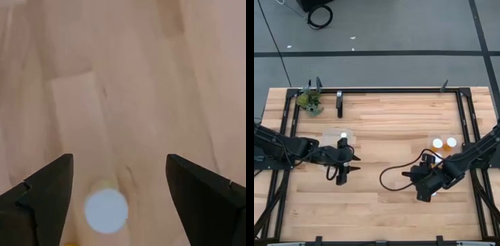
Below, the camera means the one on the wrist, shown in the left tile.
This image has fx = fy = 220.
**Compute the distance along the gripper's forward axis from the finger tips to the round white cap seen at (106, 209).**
Around 1.2 centimetres forward.

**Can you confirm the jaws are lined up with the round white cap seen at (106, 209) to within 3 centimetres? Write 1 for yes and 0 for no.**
0

